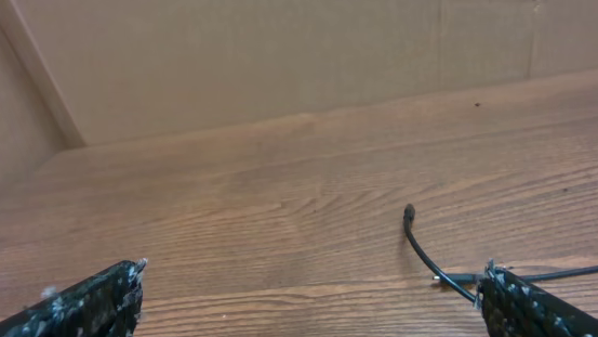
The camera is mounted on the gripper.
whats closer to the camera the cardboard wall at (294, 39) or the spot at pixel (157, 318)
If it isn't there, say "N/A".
spot at pixel (157, 318)
